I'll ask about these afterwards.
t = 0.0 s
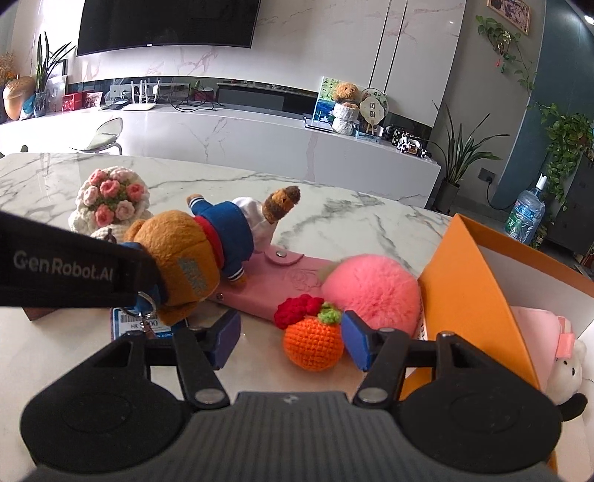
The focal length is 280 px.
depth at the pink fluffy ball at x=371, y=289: 17.8 centimetres
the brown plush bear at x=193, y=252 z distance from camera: 16.9 centimetres
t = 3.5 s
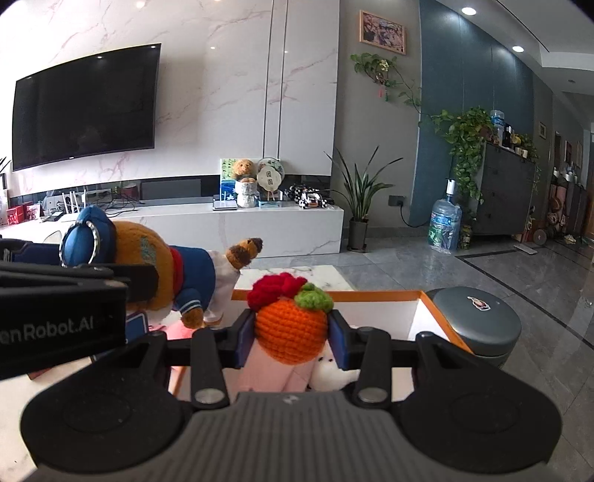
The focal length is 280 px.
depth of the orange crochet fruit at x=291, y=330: 11.5 centimetres
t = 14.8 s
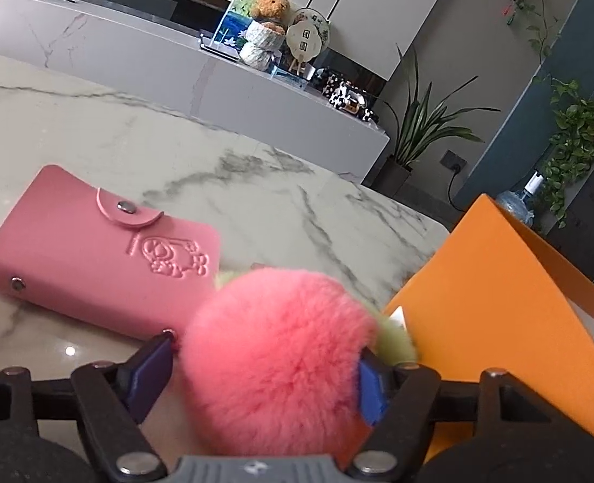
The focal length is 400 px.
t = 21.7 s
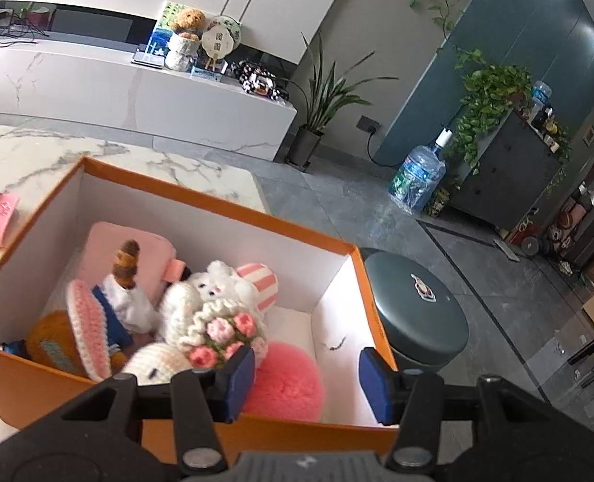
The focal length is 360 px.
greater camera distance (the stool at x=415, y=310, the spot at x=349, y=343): the stool at x=415, y=310
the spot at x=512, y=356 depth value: 141.0 centimetres
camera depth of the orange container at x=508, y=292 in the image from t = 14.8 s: 12.6 centimetres
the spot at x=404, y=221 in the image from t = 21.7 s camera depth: 202.4 centimetres
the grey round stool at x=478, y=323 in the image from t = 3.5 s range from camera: 46.4 centimetres
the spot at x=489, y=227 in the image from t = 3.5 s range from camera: 212.8 centimetres
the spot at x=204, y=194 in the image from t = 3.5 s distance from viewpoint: 175.4 centimetres
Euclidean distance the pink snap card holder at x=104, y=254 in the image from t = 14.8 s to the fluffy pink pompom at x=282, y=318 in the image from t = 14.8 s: 8.9 centimetres
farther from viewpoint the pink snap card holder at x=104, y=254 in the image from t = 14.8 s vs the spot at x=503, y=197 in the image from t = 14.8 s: the spot at x=503, y=197 in the image from t = 14.8 s
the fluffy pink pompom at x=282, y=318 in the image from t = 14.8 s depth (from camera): 11.3 centimetres
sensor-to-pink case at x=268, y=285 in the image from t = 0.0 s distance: 21.9 centimetres
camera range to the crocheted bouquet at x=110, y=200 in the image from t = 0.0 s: 18.5 centimetres
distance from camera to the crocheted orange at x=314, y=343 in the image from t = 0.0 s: 16.3 centimetres
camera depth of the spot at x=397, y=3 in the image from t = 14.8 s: 145.2 centimetres
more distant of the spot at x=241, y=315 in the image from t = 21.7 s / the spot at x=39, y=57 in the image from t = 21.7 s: the spot at x=39, y=57 in the image from t = 21.7 s
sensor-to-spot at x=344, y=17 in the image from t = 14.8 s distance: 145.7 centimetres
